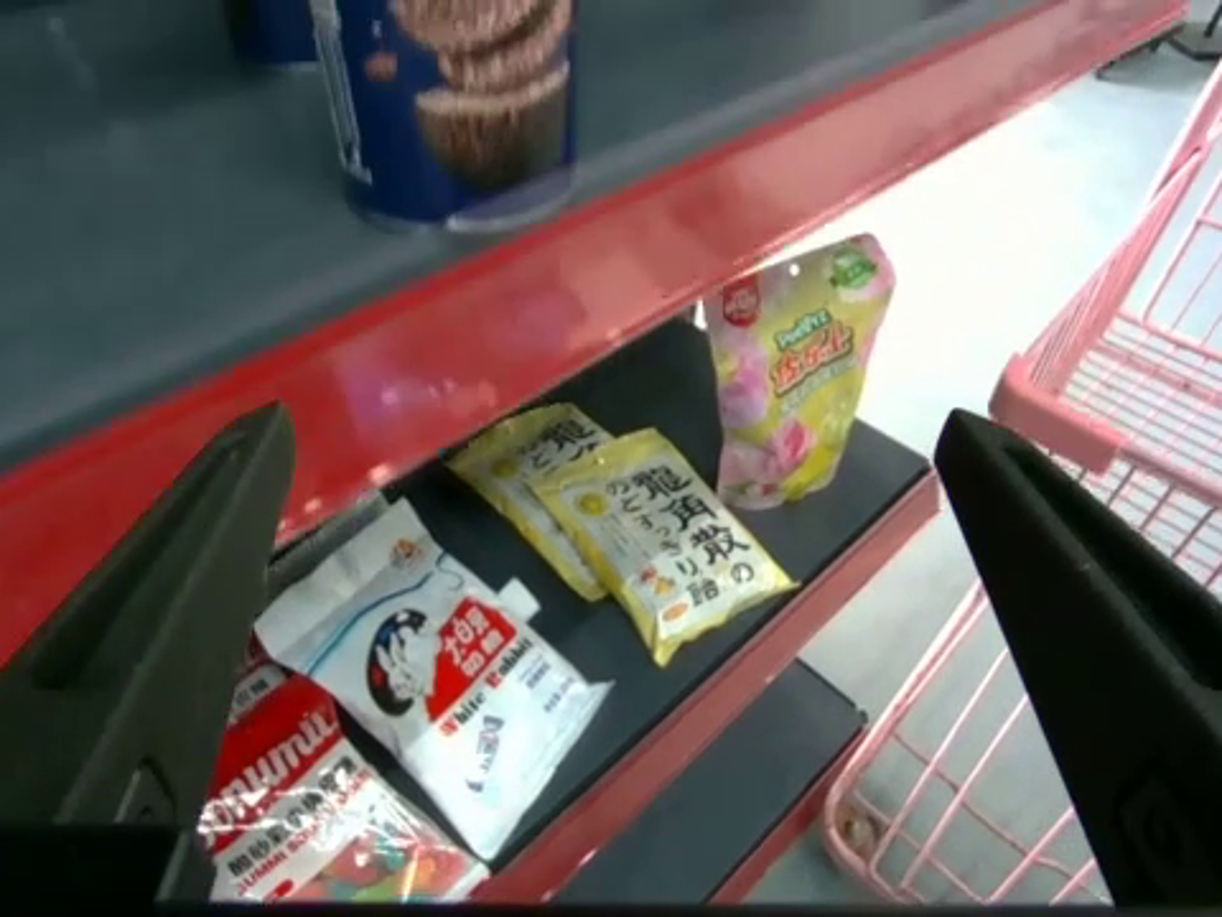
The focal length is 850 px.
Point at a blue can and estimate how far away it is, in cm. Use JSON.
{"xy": [449, 75], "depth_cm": 19.5}
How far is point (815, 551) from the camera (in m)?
0.668
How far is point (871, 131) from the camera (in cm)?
29.7
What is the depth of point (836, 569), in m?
0.665
